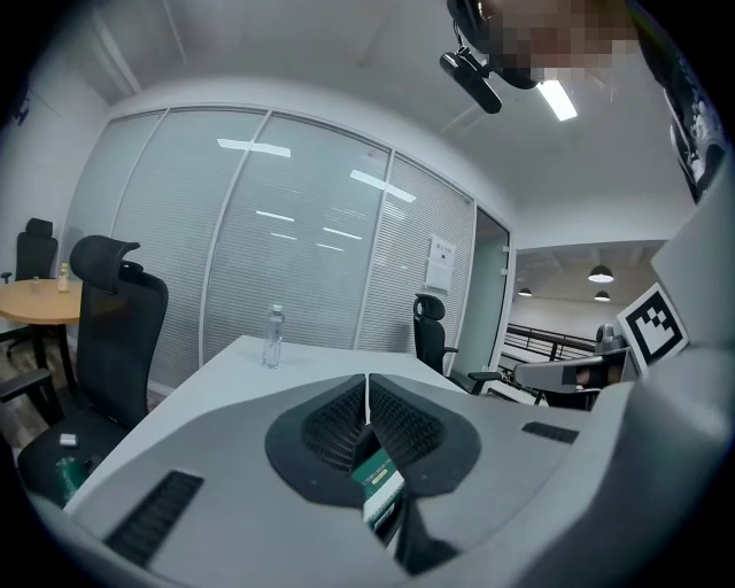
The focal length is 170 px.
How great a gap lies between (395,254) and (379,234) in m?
0.197

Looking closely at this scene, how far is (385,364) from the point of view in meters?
0.824

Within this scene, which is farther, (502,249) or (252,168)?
(502,249)

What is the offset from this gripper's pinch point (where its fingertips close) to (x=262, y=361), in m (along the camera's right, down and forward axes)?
(-0.404, 0.220, 0.476)

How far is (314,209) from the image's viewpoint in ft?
3.627

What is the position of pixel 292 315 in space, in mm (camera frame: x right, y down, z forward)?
(-482, 162, 1091)

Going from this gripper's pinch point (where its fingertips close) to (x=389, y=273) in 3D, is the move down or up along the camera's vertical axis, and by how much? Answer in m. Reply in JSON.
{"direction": "up", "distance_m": 0.185}

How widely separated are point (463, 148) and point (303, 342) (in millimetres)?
2702

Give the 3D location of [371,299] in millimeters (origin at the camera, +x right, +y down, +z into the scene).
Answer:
(49, 61, 1272)

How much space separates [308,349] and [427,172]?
5.850 ft

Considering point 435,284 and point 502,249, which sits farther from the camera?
point 502,249

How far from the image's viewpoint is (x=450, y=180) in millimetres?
1479

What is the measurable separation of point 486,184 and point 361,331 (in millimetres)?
2336

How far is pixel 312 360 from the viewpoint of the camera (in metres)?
0.715

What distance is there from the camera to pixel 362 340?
1263 mm

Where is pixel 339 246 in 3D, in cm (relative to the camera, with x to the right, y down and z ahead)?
(-17.8, -31.1, 117.6)

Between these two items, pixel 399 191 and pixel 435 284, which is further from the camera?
pixel 435 284

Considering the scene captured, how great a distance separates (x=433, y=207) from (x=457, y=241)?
1.371ft

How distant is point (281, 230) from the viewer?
1044mm

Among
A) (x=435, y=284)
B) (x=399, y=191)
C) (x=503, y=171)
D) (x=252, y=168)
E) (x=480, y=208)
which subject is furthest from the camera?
(x=503, y=171)

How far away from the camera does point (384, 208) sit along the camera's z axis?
1.276 m

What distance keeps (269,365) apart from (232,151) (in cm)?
147.9

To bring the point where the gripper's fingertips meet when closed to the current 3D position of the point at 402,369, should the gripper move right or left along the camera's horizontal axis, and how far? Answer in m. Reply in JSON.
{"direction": "right", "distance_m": 0.178}

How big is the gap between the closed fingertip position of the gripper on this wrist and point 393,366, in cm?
78.4

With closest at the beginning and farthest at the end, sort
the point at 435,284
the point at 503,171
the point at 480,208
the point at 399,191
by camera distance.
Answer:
the point at 399,191, the point at 435,284, the point at 480,208, the point at 503,171

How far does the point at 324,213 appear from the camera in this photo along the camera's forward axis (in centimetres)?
113.0

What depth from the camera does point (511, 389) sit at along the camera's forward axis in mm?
1906
